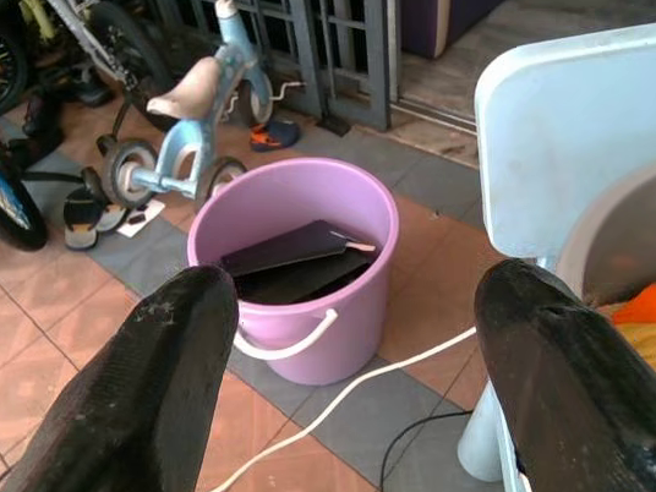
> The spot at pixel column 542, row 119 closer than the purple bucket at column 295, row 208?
Yes.
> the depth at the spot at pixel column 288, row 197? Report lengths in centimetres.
91.5
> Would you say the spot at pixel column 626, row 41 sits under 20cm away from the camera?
No.
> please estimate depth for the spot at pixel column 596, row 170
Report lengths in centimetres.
40.7
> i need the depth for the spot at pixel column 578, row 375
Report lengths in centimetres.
6.5
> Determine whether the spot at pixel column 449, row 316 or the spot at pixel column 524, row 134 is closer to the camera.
spot at pixel column 524, row 134
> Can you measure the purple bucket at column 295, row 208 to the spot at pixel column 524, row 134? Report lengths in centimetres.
58.0
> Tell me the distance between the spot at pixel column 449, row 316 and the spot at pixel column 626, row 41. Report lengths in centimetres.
67.7
